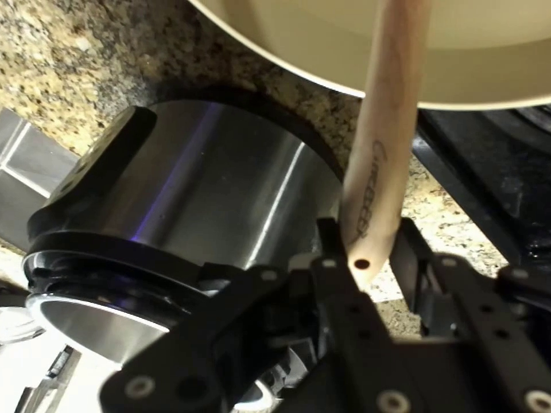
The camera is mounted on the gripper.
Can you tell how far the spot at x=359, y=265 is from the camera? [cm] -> It's 15.4 centimetres away.
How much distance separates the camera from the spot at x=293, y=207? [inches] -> It's 12.5 inches away.
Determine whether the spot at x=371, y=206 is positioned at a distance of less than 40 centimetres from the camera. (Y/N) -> Y
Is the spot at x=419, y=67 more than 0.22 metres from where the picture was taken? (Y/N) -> N
